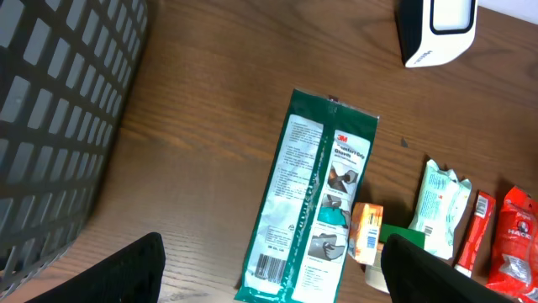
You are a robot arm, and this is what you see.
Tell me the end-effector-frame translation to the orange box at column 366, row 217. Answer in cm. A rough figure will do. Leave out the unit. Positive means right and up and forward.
+12, -16, +21

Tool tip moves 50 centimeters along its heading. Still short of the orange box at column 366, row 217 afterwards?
no

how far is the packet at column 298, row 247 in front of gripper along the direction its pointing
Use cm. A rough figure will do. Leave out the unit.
20

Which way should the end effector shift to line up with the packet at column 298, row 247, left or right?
right

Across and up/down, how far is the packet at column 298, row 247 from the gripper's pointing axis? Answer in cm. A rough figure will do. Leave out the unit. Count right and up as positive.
+4, -20

